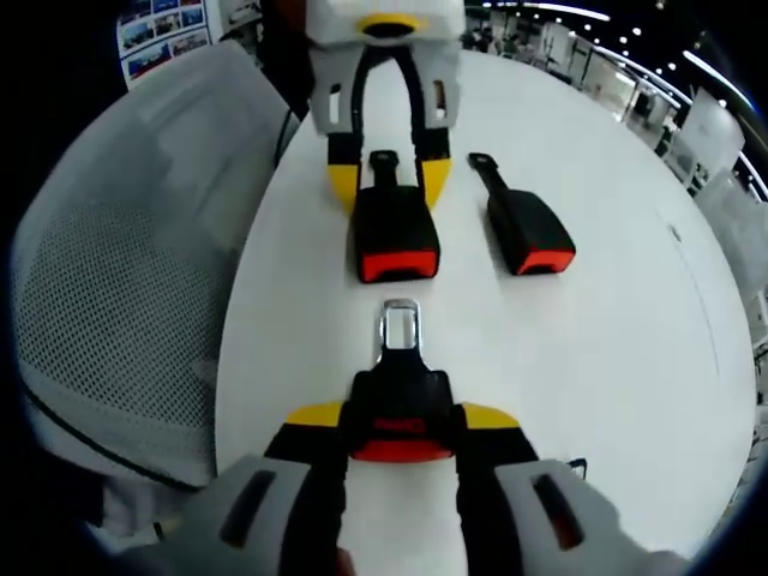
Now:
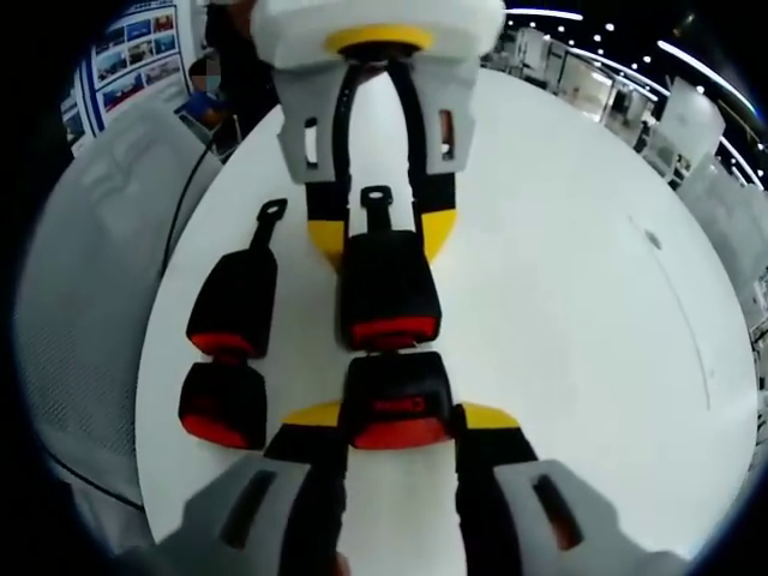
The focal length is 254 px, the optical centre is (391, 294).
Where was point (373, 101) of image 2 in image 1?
hidden
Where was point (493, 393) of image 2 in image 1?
[596, 319]
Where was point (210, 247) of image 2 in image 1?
[323, 187]
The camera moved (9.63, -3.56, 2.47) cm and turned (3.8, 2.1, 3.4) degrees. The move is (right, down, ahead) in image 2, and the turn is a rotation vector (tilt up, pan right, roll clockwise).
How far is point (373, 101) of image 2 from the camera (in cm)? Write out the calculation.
Same point in image 1: hidden, so can't triangulate
Depth ≈ 41.9 cm
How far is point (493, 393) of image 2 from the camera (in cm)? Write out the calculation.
Same point in image 1: (596, 319)
Lens distortion: too large to triangulate
Depth ≈ 12.9 cm
